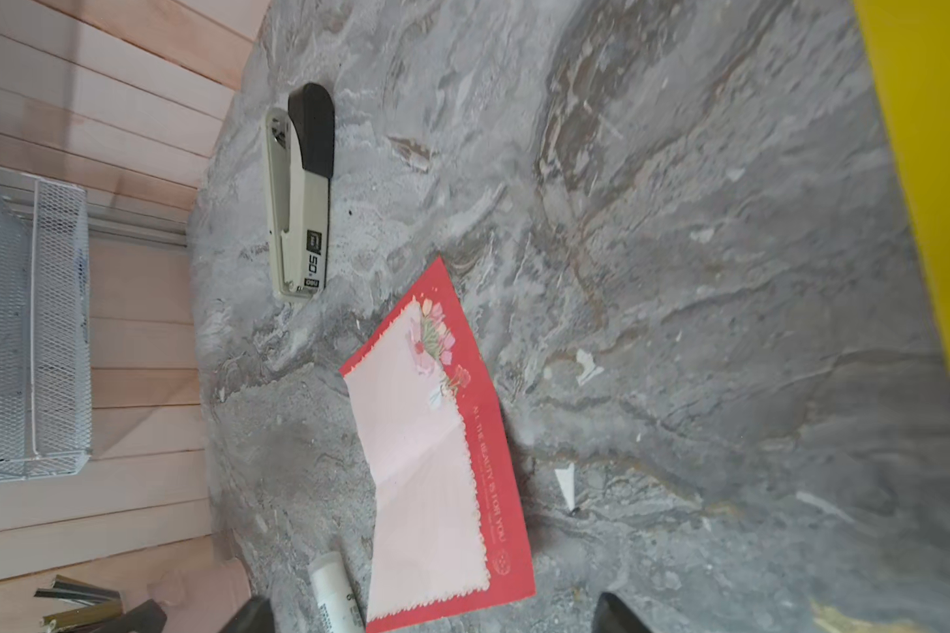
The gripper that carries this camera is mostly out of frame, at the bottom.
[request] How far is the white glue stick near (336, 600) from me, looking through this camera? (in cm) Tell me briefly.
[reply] 30.4 cm or so.
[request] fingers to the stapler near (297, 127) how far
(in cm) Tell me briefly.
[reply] 33.6 cm, roughly.
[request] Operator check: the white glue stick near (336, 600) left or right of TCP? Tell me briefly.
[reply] From what I can see, left.
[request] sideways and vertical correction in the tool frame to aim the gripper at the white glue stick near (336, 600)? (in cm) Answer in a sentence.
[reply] You'd move 6.2 cm to the left and 18.3 cm down.
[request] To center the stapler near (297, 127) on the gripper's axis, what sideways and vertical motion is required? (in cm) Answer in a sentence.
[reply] To center the stapler near (297, 127) on the tool axis, the gripper moves 9.5 cm to the left and 9.1 cm up.
